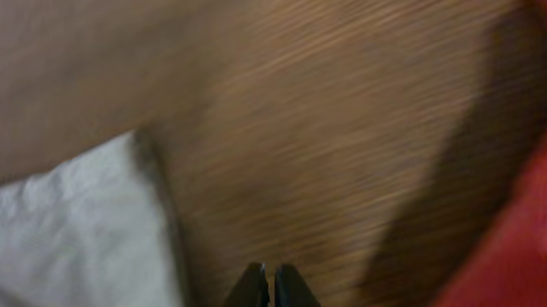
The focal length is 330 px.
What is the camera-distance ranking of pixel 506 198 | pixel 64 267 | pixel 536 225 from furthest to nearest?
pixel 64 267 > pixel 506 198 > pixel 536 225

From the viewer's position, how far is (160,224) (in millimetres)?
128

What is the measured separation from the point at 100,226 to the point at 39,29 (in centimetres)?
10.9

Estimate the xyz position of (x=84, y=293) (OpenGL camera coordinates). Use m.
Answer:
(-0.075, -0.055, -0.129)

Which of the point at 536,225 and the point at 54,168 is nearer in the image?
the point at 536,225

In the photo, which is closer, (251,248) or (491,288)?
(491,288)

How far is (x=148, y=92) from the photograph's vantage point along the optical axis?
0.467 feet

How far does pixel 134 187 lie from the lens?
0.440 ft

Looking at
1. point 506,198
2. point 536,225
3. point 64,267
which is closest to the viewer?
point 536,225

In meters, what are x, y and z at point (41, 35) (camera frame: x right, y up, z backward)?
(-0.116, 0.059, -0.164)

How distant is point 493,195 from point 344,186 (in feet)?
0.153

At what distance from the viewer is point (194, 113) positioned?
135 mm

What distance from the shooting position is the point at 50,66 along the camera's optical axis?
158 millimetres

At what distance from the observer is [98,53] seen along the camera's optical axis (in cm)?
15.3

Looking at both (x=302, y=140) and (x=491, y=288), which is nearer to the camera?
(x=491, y=288)

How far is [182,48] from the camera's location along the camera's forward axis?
14.3 cm

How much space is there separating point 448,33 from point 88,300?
0.557 ft

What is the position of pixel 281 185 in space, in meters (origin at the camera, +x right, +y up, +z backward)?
(0.003, -0.012, -0.121)

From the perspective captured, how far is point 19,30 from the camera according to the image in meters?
0.168

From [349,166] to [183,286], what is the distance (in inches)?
2.94

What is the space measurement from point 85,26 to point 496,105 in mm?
178

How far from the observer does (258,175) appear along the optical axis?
123mm

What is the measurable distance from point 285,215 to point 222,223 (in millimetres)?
24
